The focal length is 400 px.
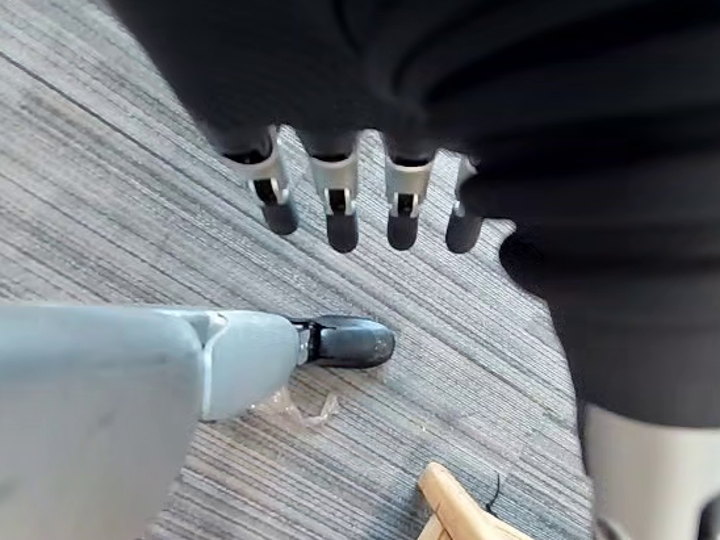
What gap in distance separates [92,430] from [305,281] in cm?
42.0

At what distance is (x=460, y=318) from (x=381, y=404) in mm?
160

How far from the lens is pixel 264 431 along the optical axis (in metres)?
0.514

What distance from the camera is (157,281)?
1.721 ft

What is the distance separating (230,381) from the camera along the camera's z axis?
0.699 ft

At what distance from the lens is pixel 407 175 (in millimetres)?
140

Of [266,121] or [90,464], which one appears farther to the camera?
[90,464]

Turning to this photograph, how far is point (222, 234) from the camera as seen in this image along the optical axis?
531 mm

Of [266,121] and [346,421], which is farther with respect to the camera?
[346,421]

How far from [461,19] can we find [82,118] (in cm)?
62.0

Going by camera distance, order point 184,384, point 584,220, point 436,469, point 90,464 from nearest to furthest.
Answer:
1. point 584,220
2. point 90,464
3. point 184,384
4. point 436,469

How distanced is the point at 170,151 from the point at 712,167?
582 mm

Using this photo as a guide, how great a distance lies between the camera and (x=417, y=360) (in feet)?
1.750

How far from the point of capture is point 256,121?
0.086 m

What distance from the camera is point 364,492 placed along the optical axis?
20.40 inches

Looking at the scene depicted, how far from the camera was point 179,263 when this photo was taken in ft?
1.727

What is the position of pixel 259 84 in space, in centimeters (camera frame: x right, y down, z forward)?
(-1.8, -3.3, 7.4)

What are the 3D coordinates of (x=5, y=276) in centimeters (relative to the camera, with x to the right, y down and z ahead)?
(-43.2, 1.0, 51.7)

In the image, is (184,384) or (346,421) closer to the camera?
(184,384)

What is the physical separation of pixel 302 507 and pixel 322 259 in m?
0.330

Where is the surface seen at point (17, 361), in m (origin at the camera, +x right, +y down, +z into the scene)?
(-0.073, 0.020, 0.088)

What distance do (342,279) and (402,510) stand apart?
1.074ft

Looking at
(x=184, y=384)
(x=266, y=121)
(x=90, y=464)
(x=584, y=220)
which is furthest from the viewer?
(x=184, y=384)
